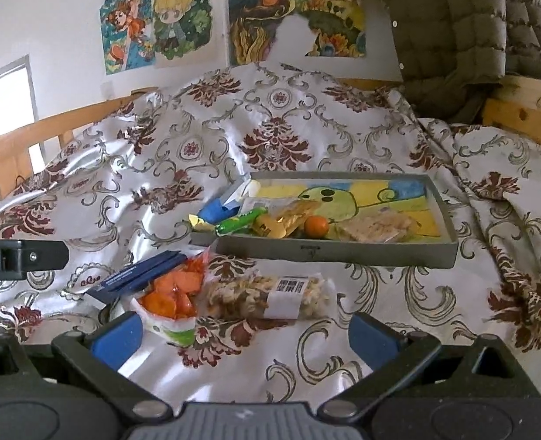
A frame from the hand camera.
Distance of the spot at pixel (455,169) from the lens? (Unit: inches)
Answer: 23.5 in
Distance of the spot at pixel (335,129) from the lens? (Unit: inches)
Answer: 29.4 in
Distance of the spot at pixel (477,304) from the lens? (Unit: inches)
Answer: 11.6 in
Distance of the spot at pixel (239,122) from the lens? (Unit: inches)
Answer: 30.1 in
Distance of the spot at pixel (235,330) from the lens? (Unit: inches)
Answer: 12.3 in
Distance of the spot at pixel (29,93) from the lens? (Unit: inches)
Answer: 48.7 in
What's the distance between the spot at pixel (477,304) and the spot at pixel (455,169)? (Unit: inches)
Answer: 15.6 in
